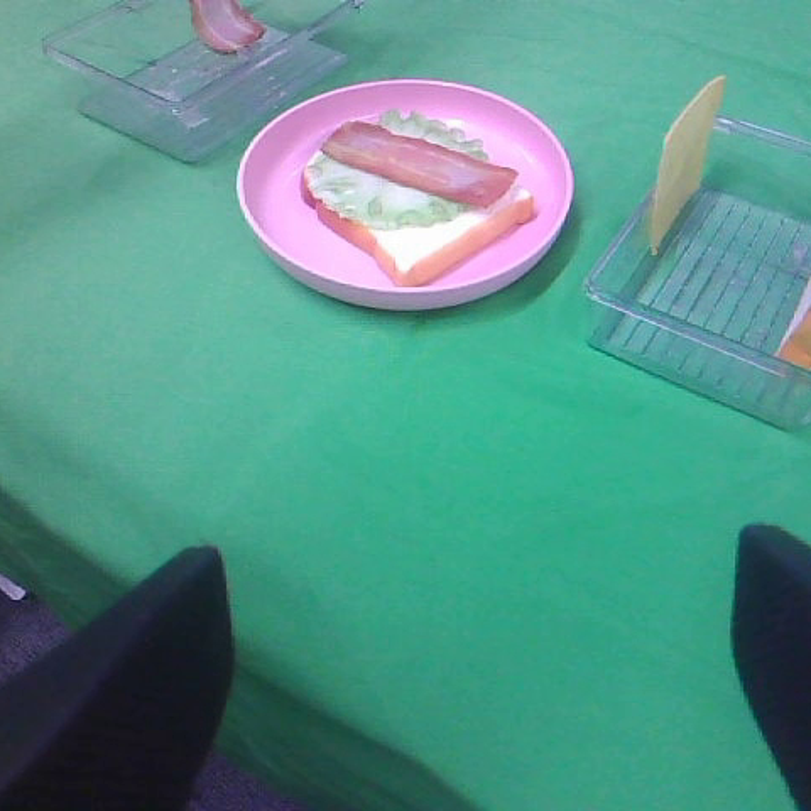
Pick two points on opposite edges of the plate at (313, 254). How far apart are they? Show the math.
True span: about 20.0 cm
Edges: (239, 194), (571, 194)
Apparent span = 571 - 239 = 332 px
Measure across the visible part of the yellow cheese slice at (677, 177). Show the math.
True span: about 9.6 cm
Edges: (658, 250), (701, 88)
Apparent span = sqrt((701 - 658)^2 + (250 - 88)^2) = 168 px
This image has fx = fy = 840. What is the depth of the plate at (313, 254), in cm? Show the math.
Depth = focal length * true span / apparent span = 840 * 20.0 / 332 = 50.6 cm
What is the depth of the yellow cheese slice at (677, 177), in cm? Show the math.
Depth = focal length * true span / apparent span = 840 * 9.6 / 168 = 48.0 cm
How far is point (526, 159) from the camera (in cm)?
56.3
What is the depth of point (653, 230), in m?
0.503
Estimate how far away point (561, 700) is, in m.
0.346
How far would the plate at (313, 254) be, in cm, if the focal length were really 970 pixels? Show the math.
Depth = focal length * true span / apparent span = 970 * 20.0 / 332 = 58.4 cm
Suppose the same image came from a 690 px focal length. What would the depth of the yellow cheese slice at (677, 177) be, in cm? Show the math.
Depth = focal length * true span / apparent span = 690 * 9.6 / 168 = 39.4 cm
